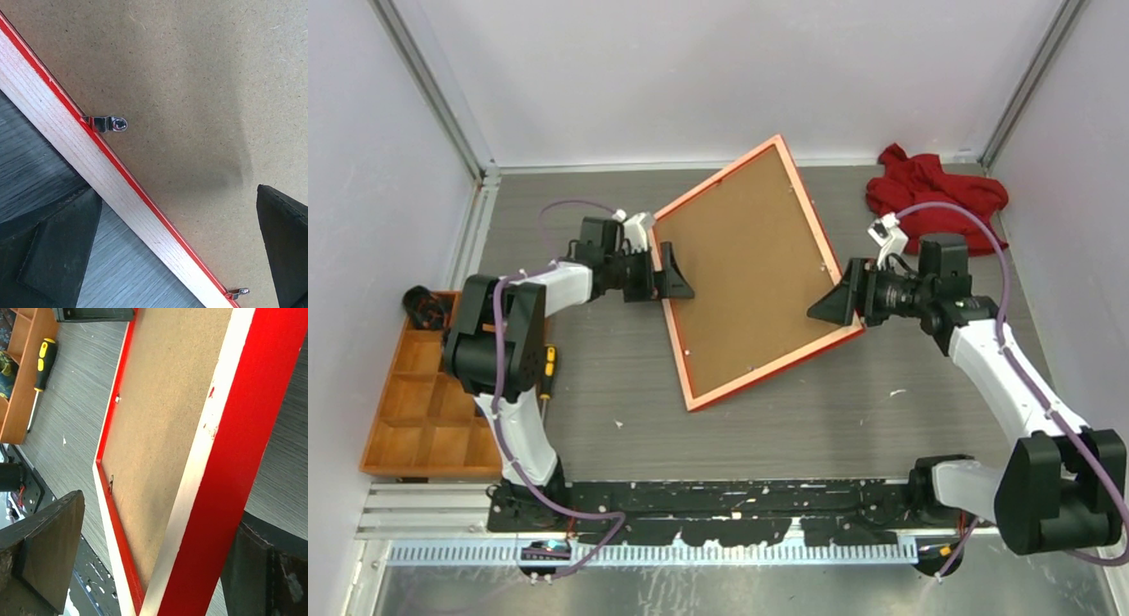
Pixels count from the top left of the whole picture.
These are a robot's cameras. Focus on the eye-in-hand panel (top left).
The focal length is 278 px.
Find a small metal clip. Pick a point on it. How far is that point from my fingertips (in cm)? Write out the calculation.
Where the fingertips would meet: at (177, 189), depth ≈ 14.9 cm
Small metal clip: at (109, 123), depth ≈ 13.9 cm
Ahead = object depth − fingertip depth = 13.9 − 14.9 = -1.0 cm
Right of the fingertips ≈ -3.4 cm
Down from the fingertips ≈ -3.4 cm
Distance = √(ahead² + right² + down²) = √((-1.0)² + (-3.4)² + (-3.4)²) = 4.9 cm
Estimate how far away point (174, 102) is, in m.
0.150
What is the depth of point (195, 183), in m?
0.173
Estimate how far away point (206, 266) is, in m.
0.200
